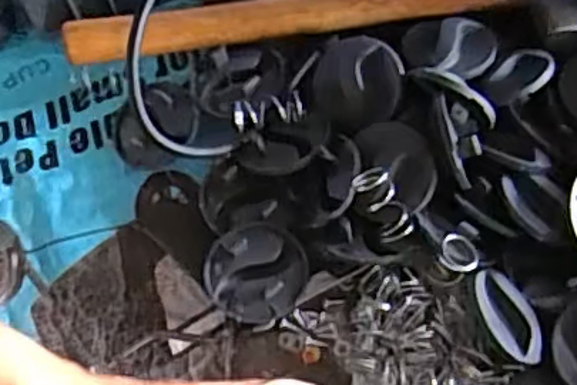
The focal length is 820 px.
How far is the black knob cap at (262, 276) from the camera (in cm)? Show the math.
Opposite edges: (203, 276), (309, 276)
Real span ≈ 6.0 cm
Span in pixels = 309 - 203 = 106 px
Depth = focal length × real span / span in pixels = 820 × 6.0 / 106 = 46.4 cm
